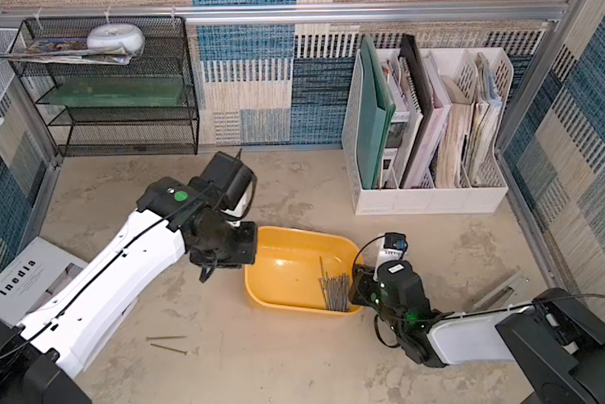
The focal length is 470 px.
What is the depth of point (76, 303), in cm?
45.8
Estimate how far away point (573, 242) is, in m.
0.992
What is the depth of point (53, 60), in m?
0.815
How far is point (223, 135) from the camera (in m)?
1.231
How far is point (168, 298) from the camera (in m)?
0.963
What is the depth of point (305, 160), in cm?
120.2
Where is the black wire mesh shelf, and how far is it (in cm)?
(101, 86), 107.7 cm
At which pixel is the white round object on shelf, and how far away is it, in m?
(116, 36), 0.901 m
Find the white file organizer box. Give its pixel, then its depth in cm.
(424, 129), 90.5 cm
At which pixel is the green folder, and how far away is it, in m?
(377, 105), 0.863 m
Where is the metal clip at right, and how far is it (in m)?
(514, 290), 0.944 m
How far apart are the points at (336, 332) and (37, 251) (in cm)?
64.6
